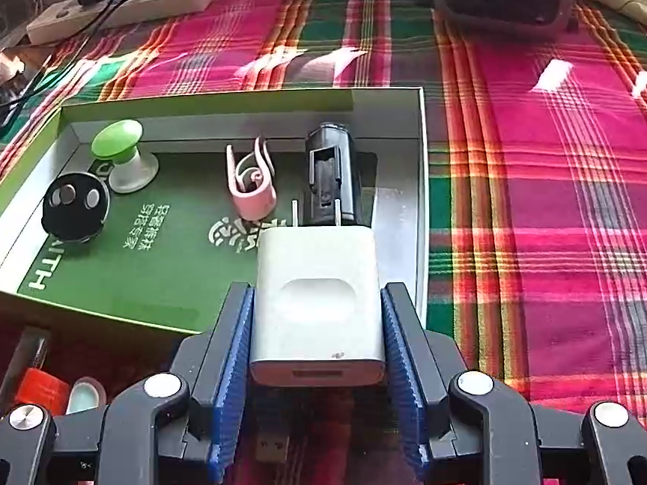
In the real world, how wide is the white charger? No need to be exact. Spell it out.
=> Three centimetres
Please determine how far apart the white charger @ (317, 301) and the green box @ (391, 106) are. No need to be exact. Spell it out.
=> Sixteen centimetres
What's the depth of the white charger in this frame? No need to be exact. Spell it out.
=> Eleven centimetres
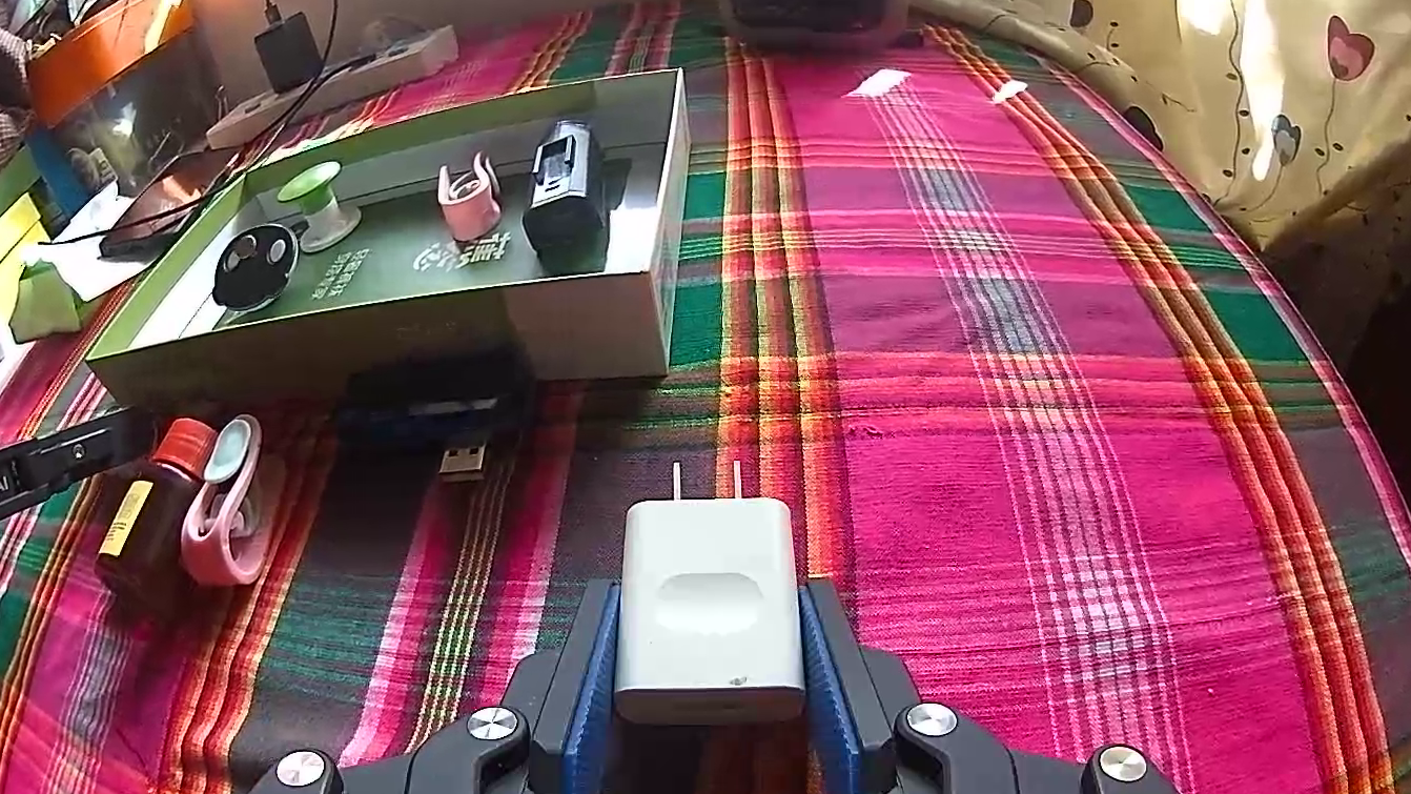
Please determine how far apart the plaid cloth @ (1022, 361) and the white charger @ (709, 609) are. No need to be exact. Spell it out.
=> Twelve centimetres
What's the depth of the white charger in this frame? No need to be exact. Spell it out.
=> Eleven centimetres
